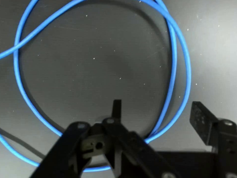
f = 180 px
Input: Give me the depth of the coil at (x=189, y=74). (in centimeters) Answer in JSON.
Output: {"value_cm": 23.5}
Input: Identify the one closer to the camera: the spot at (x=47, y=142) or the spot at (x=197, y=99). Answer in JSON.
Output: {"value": "spot at (x=197, y=99)"}
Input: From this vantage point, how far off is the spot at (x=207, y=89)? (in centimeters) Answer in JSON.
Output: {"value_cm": 24.1}
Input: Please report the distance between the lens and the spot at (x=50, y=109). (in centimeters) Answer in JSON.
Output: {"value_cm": 28.3}
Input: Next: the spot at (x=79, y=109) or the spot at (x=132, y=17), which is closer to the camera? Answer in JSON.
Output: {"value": "spot at (x=132, y=17)"}
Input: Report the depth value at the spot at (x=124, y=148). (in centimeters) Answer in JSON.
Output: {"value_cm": 8.9}
